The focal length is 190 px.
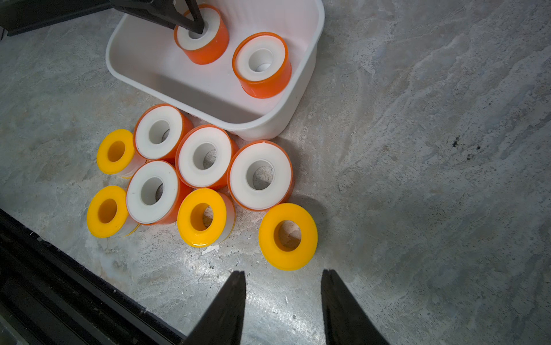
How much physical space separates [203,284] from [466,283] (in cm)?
25.4

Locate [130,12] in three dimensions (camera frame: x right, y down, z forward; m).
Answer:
(-0.178, -0.176, 0.232)

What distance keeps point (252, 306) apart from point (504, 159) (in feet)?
0.929

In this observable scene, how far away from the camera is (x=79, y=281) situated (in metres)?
0.250

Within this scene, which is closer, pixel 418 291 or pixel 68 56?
pixel 418 291

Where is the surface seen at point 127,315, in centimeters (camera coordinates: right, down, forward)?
(-17.9, 15.9, 22.8)

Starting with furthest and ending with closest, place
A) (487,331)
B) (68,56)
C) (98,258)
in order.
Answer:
(68,56) → (98,258) → (487,331)

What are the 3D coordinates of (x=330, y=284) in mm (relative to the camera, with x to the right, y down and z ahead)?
(22, 45, 83)

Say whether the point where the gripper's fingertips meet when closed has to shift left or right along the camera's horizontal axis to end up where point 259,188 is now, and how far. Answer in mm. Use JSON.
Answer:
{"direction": "left", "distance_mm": 23}

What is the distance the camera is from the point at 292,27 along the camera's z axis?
0.239 metres

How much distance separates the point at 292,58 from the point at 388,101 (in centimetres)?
12.7

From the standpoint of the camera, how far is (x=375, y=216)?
195mm

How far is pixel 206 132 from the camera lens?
22.9 centimetres

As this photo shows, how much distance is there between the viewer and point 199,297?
211 mm

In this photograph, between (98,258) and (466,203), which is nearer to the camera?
(466,203)

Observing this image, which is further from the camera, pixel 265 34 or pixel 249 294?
pixel 265 34

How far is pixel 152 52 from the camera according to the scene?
279 millimetres

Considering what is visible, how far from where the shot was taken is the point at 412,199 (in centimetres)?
19.3

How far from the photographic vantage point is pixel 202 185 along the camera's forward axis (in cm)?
21.5

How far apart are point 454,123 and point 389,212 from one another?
112 mm

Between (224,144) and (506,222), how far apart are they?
0.932 feet

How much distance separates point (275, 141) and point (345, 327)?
191mm

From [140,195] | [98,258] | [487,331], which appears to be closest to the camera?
[487,331]

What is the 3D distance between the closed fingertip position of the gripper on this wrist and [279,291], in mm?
121

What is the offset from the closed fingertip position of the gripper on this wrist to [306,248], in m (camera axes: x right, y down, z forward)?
(0.025, 0.016, 0.083)

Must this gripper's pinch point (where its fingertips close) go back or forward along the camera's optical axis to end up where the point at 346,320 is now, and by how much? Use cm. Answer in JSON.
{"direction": "back", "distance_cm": 3.1}

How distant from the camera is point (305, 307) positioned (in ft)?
0.626
